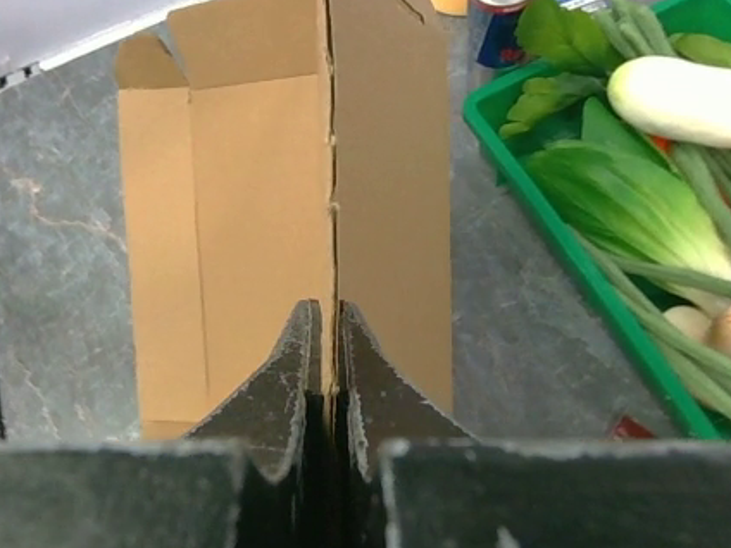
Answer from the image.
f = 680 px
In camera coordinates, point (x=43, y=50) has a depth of 76.7 cm.
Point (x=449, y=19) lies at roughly 65.4 cm from the camera.
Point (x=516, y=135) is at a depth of 55.7 cm.
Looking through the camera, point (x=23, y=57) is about 75.7 cm away.
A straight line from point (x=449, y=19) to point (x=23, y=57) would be 49.5 cm long.
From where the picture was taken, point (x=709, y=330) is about 44.7 cm away.
